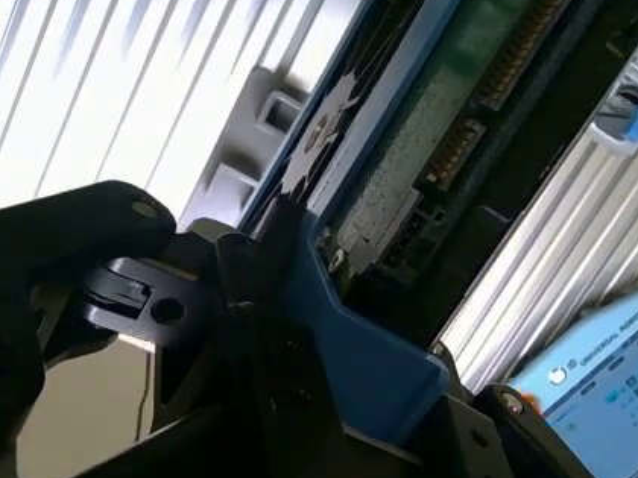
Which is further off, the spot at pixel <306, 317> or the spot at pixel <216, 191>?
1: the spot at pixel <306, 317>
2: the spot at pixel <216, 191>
2
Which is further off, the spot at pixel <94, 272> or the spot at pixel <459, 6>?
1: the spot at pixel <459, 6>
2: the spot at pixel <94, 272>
1
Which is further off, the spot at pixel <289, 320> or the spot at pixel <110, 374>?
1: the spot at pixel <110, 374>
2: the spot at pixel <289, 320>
1
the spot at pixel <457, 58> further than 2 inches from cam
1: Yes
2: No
1
